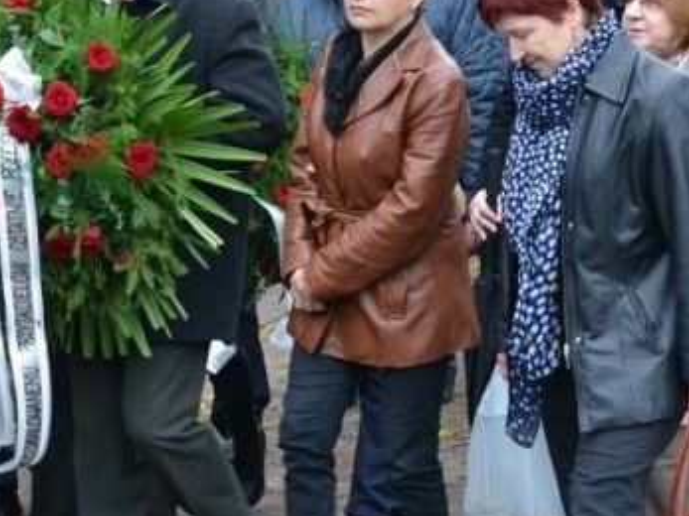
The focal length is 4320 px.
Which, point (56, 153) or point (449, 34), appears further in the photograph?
point (449, 34)

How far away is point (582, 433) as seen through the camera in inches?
407

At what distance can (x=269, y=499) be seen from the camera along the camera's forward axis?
15.3 metres

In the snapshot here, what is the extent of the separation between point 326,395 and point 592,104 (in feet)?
4.43

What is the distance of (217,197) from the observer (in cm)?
1186

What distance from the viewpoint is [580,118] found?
34.1 feet

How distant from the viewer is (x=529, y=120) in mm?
10676

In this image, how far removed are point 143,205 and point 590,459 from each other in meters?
1.64

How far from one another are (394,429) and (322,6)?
413 centimetres

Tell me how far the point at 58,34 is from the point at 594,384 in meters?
2.07

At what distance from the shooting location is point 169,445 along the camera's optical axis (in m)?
11.7

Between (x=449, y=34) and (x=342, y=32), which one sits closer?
(x=342, y=32)

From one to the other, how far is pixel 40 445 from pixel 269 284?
330cm

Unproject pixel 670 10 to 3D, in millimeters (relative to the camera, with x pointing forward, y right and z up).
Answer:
(11667, 880, 668)

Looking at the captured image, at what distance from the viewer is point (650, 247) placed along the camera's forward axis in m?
10.3

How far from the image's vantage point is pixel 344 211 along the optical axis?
11.5m

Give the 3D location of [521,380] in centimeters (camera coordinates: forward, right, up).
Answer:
(1068, 44, -30)

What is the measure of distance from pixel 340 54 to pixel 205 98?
0.38m

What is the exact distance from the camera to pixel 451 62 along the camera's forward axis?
1147 centimetres

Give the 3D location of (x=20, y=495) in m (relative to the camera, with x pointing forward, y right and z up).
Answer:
(15.68, -1.18, -0.86)
